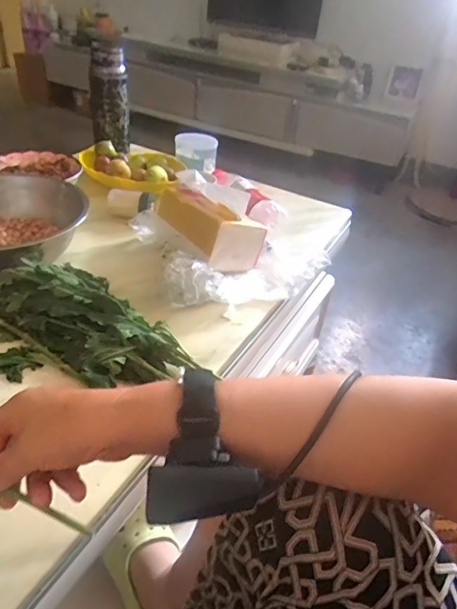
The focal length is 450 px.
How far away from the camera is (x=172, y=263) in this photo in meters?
0.593

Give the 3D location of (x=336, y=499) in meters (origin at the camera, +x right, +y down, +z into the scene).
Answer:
(0.076, 0.136, 0.312)

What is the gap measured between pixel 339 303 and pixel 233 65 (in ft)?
4.817

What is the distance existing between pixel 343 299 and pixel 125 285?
119.1 cm

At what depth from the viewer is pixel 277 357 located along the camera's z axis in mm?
925

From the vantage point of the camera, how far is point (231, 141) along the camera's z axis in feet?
8.079

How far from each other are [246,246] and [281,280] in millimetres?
82

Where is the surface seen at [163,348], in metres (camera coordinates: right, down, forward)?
(-0.075, 0.050, 0.513)

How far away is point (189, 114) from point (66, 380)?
228.0 cm

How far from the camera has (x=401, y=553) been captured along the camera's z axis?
309mm

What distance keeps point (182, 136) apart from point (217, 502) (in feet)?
2.695

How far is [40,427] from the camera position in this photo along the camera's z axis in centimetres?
30.9

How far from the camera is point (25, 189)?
2.318 feet

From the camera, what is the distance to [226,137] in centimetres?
243.6

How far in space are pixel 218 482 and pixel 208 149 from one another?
2.587 feet

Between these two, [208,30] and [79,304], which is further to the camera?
[208,30]

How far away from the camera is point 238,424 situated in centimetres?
30.0

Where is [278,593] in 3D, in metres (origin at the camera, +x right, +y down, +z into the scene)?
(0.036, 0.208, 0.322)

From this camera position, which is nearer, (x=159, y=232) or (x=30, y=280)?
(x=30, y=280)

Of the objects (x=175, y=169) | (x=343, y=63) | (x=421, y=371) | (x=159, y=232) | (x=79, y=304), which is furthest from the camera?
(x=343, y=63)

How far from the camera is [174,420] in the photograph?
0.299 meters

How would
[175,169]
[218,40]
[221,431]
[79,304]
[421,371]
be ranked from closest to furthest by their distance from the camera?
[221,431] < [79,304] < [175,169] < [421,371] < [218,40]

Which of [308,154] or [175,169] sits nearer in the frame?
[175,169]
